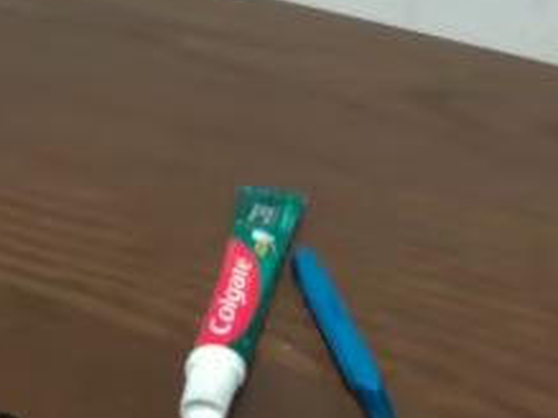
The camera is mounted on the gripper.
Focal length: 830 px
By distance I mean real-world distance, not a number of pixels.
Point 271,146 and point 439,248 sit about 4.5 inches from each other.
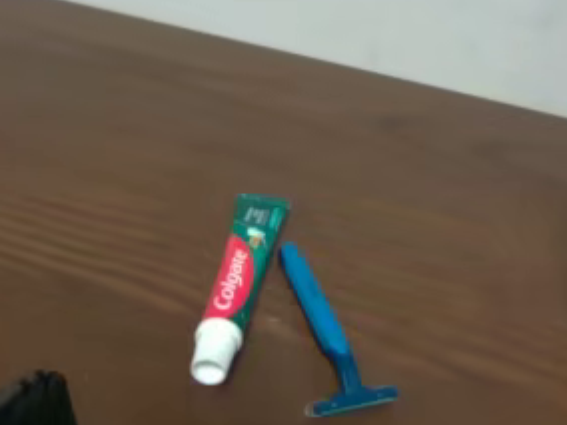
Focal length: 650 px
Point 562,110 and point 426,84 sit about 5.1 inches from each other.
